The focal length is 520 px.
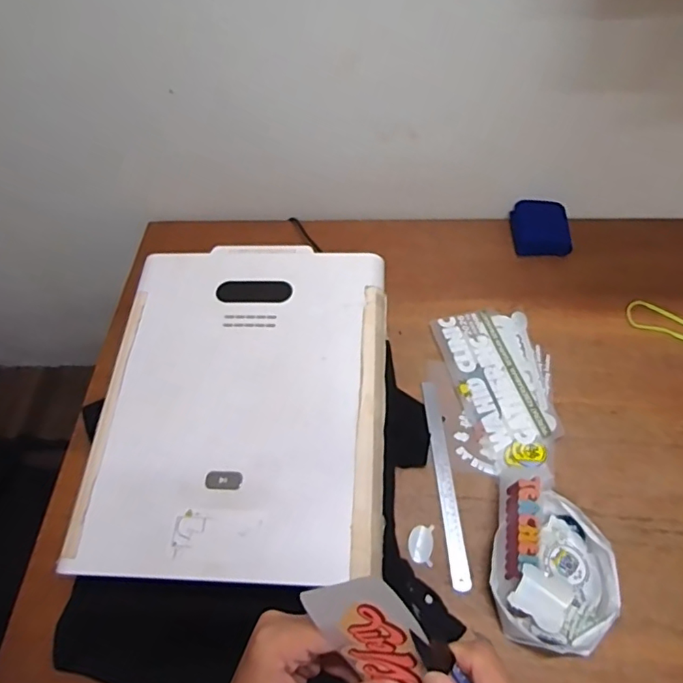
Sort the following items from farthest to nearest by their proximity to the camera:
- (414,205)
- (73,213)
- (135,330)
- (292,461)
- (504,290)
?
(73,213)
(414,205)
(504,290)
(135,330)
(292,461)

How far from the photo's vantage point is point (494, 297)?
3.326ft

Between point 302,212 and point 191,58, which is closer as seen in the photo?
point 191,58

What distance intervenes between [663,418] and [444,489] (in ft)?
1.282

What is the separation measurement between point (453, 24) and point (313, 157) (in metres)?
0.359

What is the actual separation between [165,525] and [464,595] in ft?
1.421

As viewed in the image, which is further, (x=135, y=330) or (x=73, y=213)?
(x=73, y=213)

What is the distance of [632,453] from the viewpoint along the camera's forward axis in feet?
2.782

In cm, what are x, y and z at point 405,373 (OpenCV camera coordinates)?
(11.4, 5.7, 93.2)

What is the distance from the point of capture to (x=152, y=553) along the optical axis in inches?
25.44

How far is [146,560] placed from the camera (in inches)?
25.35

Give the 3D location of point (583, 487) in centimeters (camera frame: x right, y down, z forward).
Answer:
(38.2, 23.1, 82.2)

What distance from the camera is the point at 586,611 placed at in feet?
2.341

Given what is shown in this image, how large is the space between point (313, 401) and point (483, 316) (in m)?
0.428

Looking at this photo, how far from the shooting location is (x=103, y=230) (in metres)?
1.761

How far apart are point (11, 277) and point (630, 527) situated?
1891 millimetres

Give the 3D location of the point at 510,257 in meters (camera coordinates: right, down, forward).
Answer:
(0.347, -0.172, 1.071)

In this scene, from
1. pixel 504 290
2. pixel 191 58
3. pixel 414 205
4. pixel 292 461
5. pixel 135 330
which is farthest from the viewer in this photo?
pixel 414 205

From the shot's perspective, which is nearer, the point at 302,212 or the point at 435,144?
the point at 435,144

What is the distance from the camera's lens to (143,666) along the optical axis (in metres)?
0.725

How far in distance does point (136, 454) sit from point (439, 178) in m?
0.790

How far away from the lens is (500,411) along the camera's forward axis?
0.894 meters

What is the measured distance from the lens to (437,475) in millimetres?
838
